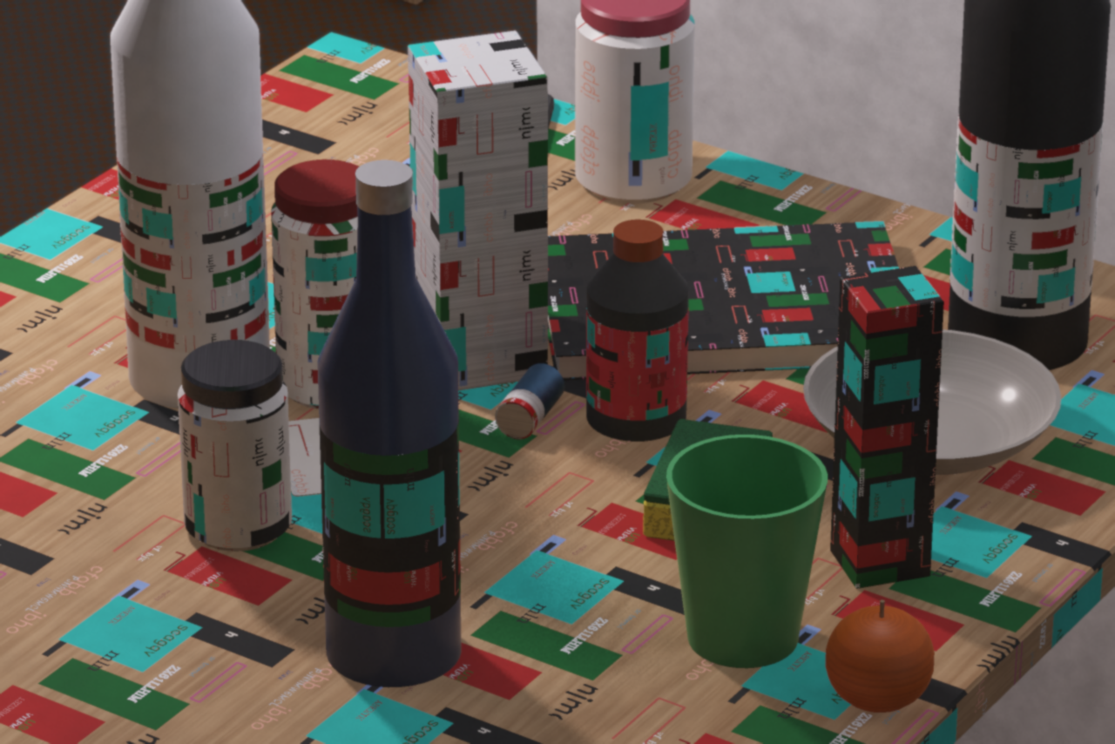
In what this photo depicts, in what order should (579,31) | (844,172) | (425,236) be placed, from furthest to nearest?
1. (844,172)
2. (579,31)
3. (425,236)

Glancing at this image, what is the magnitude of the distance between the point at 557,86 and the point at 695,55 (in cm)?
13.9

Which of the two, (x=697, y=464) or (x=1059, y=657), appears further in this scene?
(x=1059, y=657)

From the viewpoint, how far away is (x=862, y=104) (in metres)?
3.36

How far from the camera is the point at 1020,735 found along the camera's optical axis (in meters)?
3.53

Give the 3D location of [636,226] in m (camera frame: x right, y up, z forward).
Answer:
(0.047, 0.086, 2.713)

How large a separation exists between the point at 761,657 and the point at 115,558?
0.39 meters

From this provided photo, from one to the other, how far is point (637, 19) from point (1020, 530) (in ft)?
1.58

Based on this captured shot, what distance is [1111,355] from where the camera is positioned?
283.7 centimetres

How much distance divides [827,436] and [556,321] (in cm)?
19.8

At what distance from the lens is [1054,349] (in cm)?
281.5

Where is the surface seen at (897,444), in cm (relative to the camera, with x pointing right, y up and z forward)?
(19.2, -4.1, 256.3)

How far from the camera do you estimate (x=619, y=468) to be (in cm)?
272.0

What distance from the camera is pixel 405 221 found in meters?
2.40

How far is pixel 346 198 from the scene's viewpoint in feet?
8.89

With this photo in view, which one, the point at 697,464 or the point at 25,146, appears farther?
the point at 25,146

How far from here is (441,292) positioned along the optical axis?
2.76 meters
